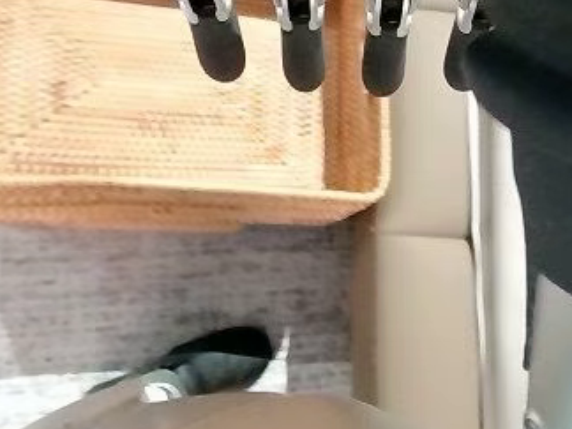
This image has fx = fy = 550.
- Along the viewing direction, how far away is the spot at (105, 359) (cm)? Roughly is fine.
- 60 cm.
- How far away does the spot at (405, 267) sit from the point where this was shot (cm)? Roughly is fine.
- 44 cm.
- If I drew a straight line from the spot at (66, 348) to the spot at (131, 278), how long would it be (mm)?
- 93 mm.
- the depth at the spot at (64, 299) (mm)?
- 599 mm.
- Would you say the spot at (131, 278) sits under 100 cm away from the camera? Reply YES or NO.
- YES.
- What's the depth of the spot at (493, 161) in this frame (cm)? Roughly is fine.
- 43 cm.
